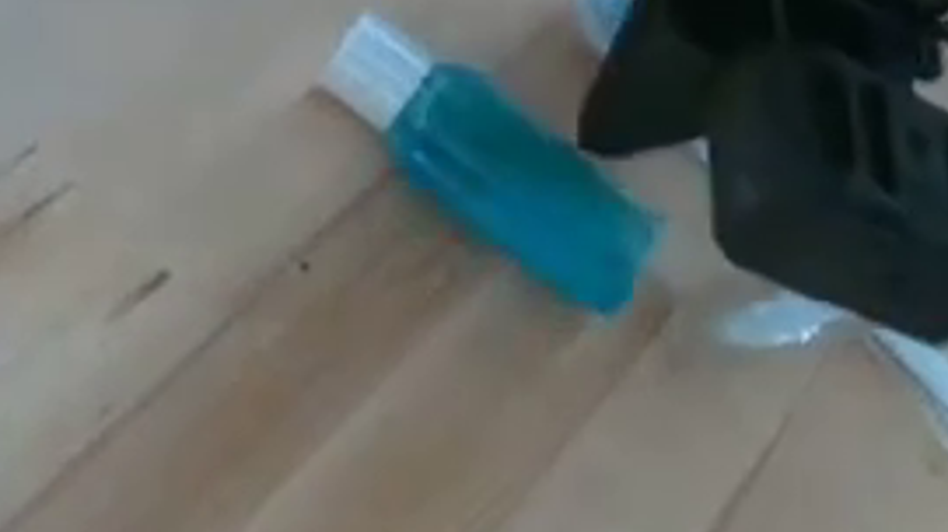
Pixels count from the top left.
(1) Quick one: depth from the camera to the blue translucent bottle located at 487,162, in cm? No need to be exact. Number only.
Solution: 27
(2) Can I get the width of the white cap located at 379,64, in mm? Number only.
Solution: 20
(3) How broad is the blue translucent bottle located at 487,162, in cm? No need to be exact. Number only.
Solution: 3
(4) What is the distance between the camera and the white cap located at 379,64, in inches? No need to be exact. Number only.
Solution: 10
